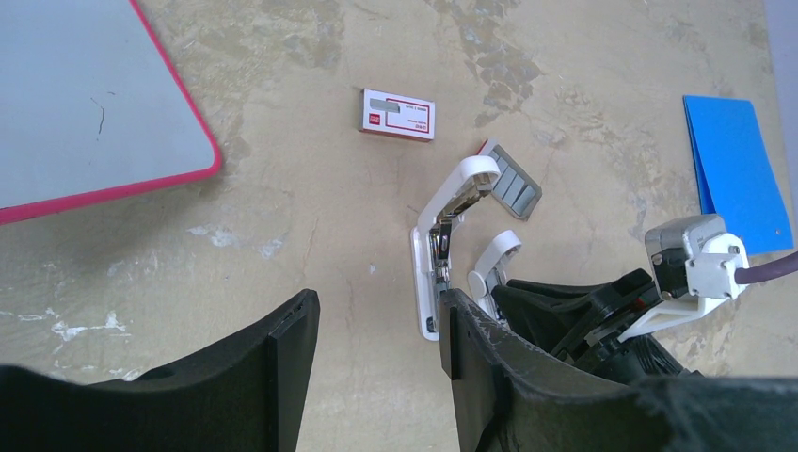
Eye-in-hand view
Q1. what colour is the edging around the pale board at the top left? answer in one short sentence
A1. the edging is pinkish red.

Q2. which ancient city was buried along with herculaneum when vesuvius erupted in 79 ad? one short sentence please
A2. it was the roman city of pompeii.

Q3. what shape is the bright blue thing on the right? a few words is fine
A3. flat and roughly rectangular

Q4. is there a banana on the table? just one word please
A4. no

Q5. Not the length, the width: how wide is the item @ (397, 115)? Roughly is fine. Say it as you would aloud.
A5. Four centimetres.

